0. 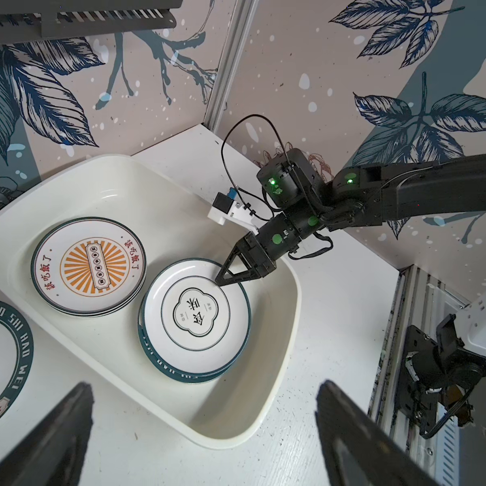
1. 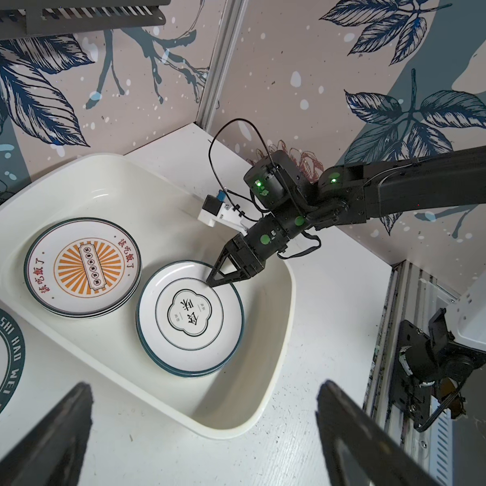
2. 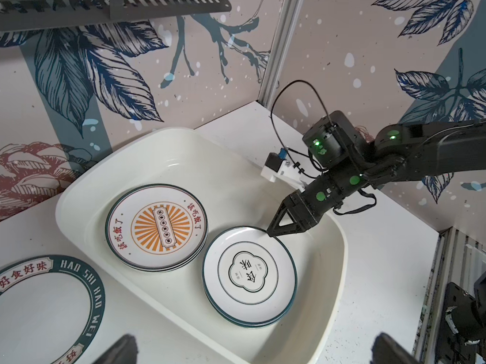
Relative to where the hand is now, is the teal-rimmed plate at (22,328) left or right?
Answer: left
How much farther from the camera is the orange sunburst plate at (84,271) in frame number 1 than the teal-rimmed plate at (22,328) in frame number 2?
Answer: 11.7 centimetres
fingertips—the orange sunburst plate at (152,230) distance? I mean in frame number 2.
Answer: roughly 42.5 centimetres
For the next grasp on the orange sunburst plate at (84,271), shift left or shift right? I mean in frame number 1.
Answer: left
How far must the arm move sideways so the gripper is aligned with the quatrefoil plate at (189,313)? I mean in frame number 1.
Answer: 2.0 centimetres to the left
